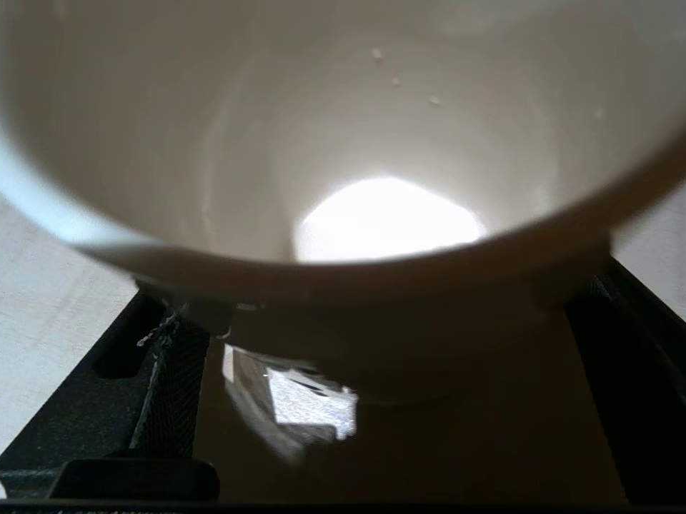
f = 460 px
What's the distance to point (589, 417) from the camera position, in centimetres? roughly 11.0 centimetres
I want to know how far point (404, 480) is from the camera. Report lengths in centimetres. roughly 11.1 centimetres
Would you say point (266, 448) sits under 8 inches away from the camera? yes
